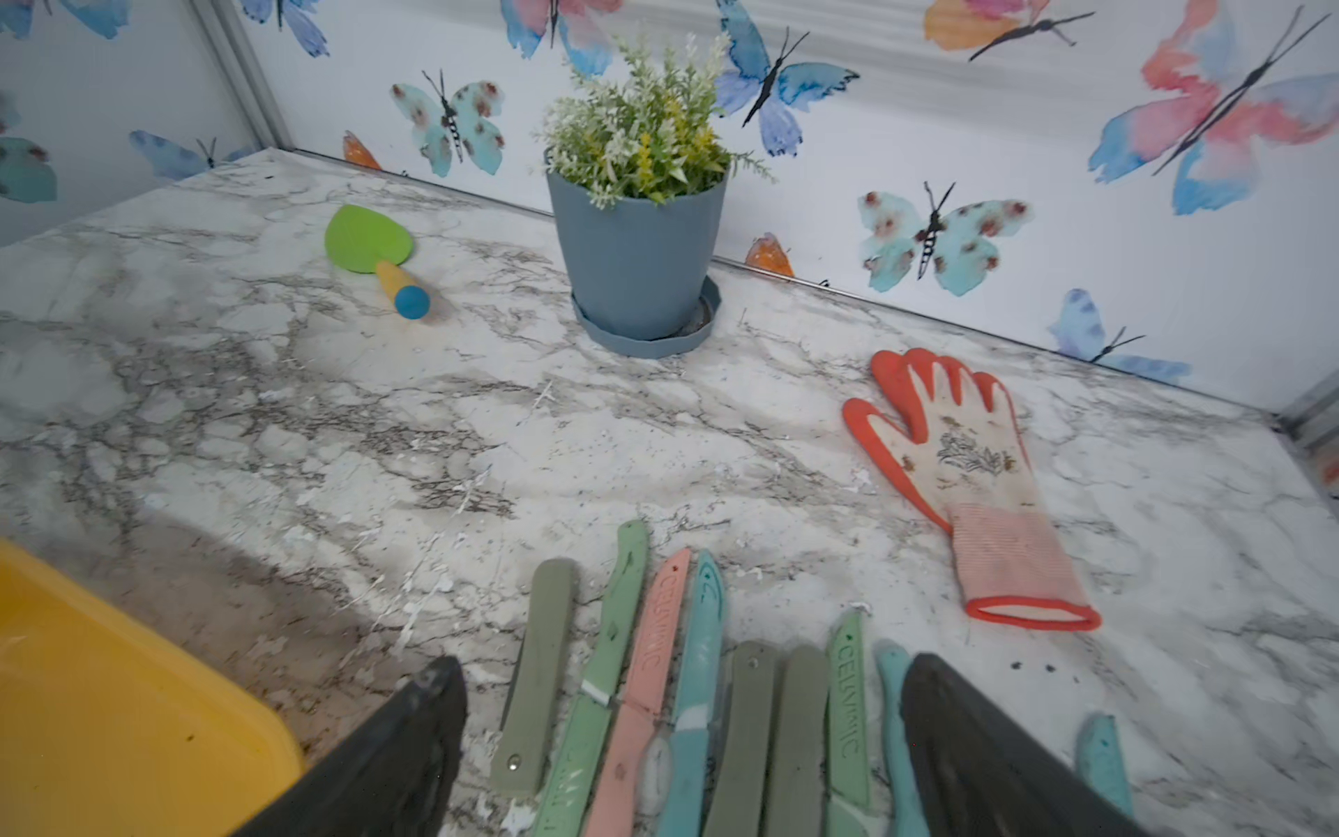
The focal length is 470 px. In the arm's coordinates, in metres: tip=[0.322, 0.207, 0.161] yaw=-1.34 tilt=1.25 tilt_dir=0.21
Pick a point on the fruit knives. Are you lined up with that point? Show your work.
Fruit knives: at (692, 653)
Spot straight below the gripper: (644, 807)
Offset right in the picture ≈ 0.021 m
Offset up in the picture ≈ 0.059 m
Picture right, in the arm's axes = (cos(yaw), sin(yaw)) = (cos(-1.34), sin(-1.34)) = (0.229, -0.973)
Picture up, in the arm's axes = (-sin(yaw), cos(yaw)) = (0.973, 0.229)
Move = offset right × picture right + offset up × picture up = 0.021 × (0.229, -0.973) + 0.059 × (0.973, 0.229) = (0.062, -0.007) m
New position = tip + move = (0.322, 0.207) + (0.062, -0.007) = (0.384, 0.200) m
Length of the move = √(0.062² + (-0.007)²) = 0.062 m
Lined up (within 0.02 m)? 0.062 ≥ 0.02, so no
